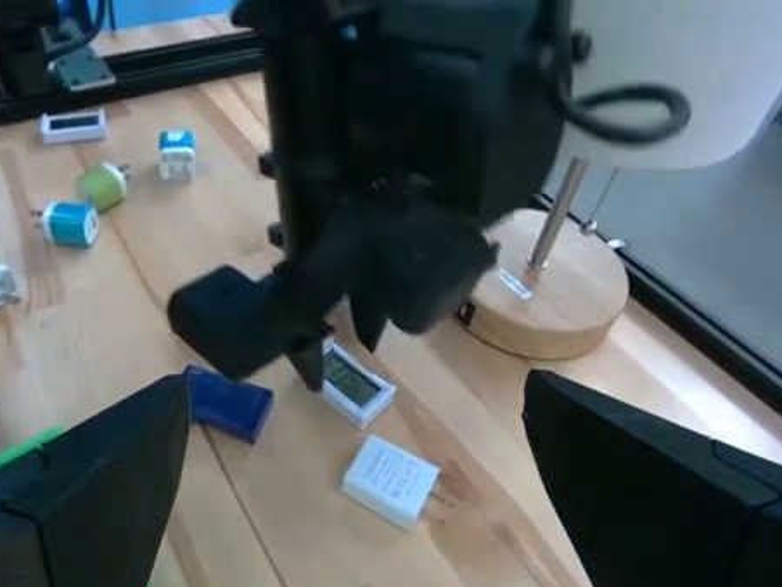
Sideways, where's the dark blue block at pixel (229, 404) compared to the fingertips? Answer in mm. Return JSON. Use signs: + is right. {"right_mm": -67}
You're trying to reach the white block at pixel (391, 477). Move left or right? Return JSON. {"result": "right"}
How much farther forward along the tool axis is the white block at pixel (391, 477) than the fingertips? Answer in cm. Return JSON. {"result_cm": 17.5}
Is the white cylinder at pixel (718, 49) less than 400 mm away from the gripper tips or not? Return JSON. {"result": true}
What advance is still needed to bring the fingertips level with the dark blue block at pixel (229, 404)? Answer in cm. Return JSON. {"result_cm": 21.9}
